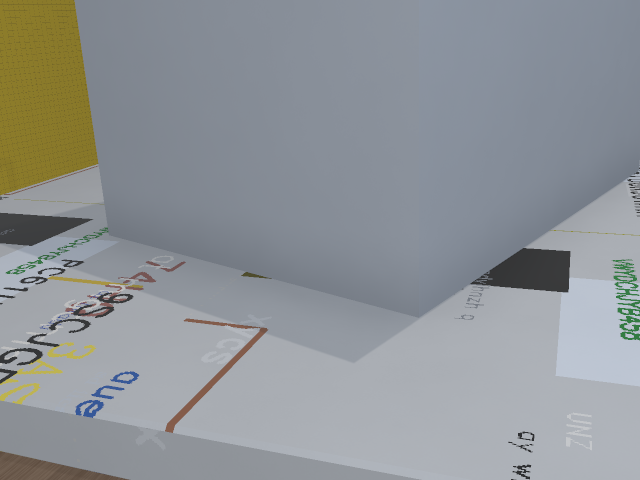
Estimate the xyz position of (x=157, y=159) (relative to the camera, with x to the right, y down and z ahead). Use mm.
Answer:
(-104, -51, 433)

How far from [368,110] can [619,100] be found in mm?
305

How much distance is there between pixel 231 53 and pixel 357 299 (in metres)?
0.149

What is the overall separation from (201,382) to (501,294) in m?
0.166

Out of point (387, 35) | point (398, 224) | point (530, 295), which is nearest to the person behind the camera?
point (387, 35)

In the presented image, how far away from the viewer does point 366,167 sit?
33.0 centimetres

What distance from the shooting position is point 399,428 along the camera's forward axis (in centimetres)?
24.5

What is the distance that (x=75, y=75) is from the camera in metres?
2.803

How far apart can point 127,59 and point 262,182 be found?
0.422 feet

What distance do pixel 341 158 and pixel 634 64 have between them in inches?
13.30

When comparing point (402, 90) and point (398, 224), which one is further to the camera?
point (398, 224)

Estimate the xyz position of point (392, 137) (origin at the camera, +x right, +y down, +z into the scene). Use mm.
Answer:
(34, -48, 316)

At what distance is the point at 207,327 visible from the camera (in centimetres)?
33.4

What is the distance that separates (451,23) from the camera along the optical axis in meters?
0.313

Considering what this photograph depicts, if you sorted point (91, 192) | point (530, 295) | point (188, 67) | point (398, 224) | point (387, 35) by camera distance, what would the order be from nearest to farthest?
point (387, 35) < point (398, 224) < point (530, 295) < point (188, 67) < point (91, 192)

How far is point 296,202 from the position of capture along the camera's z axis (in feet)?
1.200

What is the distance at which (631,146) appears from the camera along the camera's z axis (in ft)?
1.906

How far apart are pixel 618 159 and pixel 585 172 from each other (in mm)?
80

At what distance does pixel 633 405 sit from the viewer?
0.828ft

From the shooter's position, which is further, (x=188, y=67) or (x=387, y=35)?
(x=188, y=67)

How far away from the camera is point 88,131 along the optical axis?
2.897 m

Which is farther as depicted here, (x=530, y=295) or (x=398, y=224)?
(x=530, y=295)

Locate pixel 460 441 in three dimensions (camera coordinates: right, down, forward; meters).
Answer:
(0.049, 0.070, 0.236)
